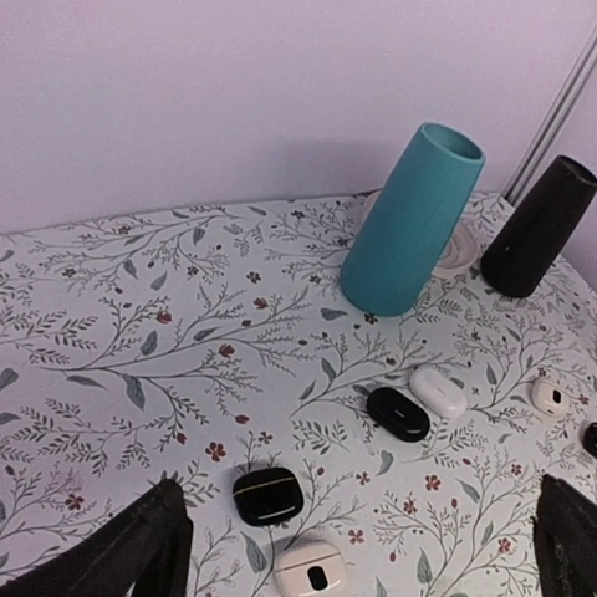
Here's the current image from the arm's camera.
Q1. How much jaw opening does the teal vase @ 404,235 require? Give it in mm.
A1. ~81 mm

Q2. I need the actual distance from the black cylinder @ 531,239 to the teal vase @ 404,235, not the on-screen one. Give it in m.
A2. ~0.234 m

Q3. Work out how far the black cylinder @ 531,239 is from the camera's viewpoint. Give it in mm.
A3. ~546 mm

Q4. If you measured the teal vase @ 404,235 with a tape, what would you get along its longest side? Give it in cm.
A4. ~21.9 cm

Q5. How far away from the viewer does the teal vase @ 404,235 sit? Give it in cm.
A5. ~41.1 cm

